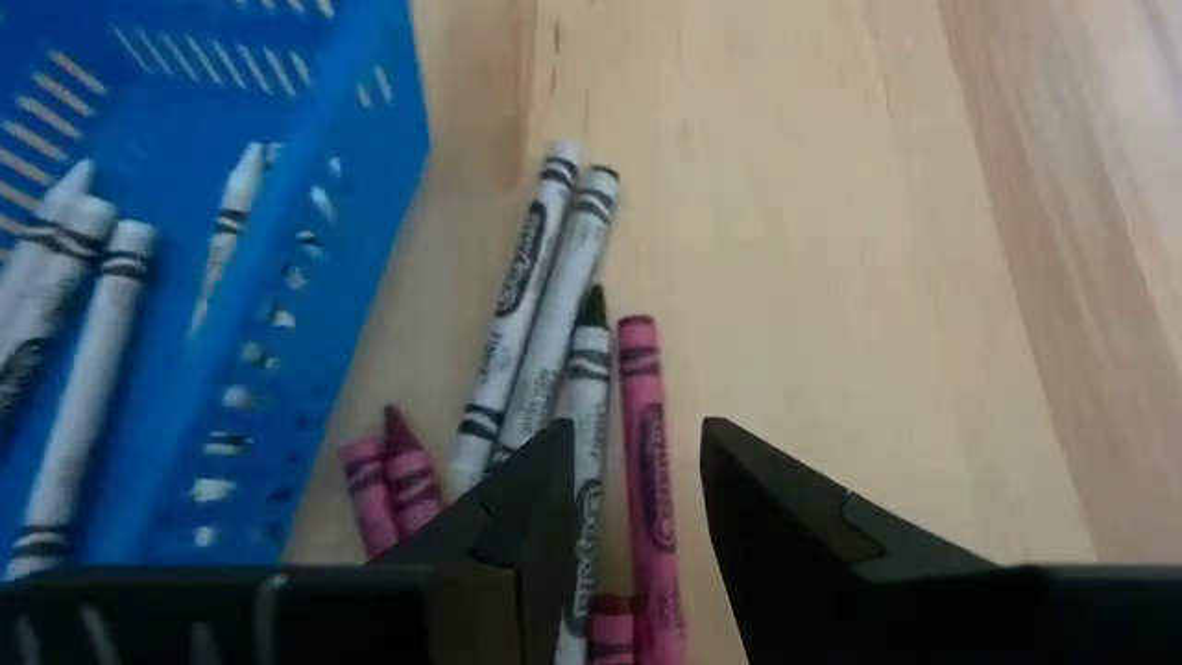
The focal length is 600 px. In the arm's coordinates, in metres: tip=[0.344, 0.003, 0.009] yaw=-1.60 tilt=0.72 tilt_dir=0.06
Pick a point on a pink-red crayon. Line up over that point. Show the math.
Pink-red crayon: pixel (645, 453)
Where the gripper would land: (641, 450)
Gap right in the image ≈ 0.001 m
Gap up in the image ≈ 0.000 m
Image right, in the arm's axes = (cos(yaw), sin(yaw)) = (cos(-1.60), sin(-1.60)) = (-0.029, -1.000)
Image up, in the arm's axes = (-sin(yaw), cos(yaw)) = (1.000, -0.029)
Move = gap right × image right + gap up × image up = 0.001 × (-0.029, -1.000) + 0.000 × (1.000, -0.029) = (0.000, -0.001) m
New position = tip + move = (0.344, 0.003) + (0.000, -0.001) = (0.344, 0.002) m
Distance to move = √(0.000² + (-0.001)²) = 0.001 m
Already lined up (within 0.02 m)? 0.001 < 0.02, so yes
